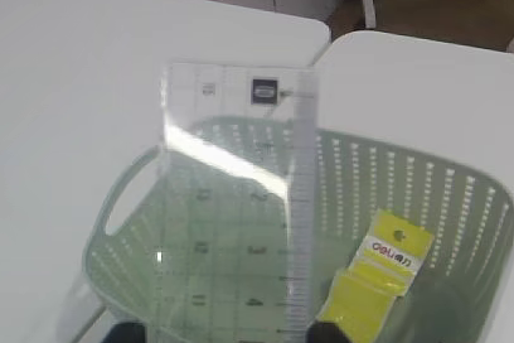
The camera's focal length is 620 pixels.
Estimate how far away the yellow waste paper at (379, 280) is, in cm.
38.2
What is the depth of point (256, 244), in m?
0.117
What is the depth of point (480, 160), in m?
0.447
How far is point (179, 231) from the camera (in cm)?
11.7
